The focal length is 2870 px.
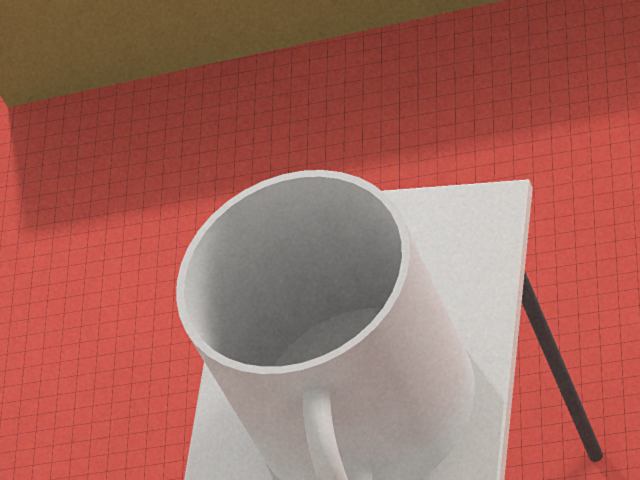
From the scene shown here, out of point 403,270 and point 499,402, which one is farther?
point 499,402

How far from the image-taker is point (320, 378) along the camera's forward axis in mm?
1023

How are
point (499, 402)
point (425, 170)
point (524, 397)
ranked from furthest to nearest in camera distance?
point (425, 170), point (524, 397), point (499, 402)

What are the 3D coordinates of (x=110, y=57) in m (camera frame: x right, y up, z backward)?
(-0.109, 0.095, -1.495)

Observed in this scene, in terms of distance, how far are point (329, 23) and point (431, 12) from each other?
0.174ft

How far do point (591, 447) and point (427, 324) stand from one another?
25.5 cm

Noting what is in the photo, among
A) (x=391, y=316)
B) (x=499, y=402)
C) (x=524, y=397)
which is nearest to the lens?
(x=391, y=316)

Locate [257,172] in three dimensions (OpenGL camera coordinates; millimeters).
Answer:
(-32, 34, -1449)

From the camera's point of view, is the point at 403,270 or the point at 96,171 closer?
the point at 403,270

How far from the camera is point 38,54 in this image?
4.896 feet

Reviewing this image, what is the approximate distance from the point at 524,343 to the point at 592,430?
79 millimetres

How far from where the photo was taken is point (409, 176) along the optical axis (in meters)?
1.419

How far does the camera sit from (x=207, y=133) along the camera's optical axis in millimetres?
1474

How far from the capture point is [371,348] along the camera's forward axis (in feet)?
3.356

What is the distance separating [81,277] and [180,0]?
0.492ft

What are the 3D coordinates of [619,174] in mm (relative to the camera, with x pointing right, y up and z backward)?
(144, 32, -1381)

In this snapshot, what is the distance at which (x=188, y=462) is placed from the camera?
44.29 inches

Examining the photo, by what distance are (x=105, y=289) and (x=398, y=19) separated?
20.7 centimetres

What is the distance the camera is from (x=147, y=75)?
1.508 metres

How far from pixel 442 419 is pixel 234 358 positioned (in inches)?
3.36

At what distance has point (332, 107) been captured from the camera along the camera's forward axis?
145.9cm

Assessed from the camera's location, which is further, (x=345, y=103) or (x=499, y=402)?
(x=345, y=103)

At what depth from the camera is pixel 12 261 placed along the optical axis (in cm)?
146.4
